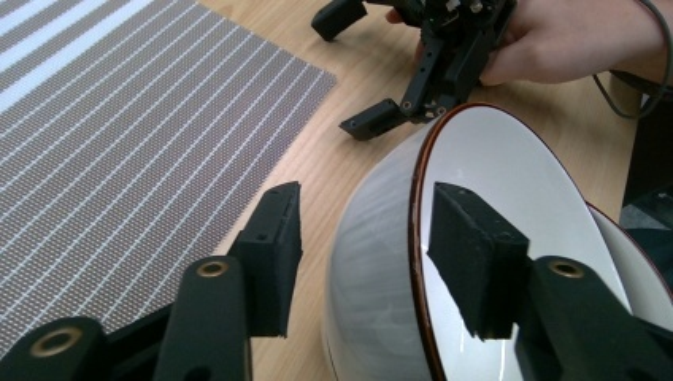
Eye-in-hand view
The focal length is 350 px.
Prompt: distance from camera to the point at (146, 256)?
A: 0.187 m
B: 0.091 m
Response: A

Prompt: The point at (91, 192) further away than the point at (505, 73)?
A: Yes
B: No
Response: B

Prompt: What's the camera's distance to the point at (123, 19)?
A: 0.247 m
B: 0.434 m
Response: A

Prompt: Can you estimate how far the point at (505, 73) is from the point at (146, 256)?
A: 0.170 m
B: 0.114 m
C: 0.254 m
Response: C

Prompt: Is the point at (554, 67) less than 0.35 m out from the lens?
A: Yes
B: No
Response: A

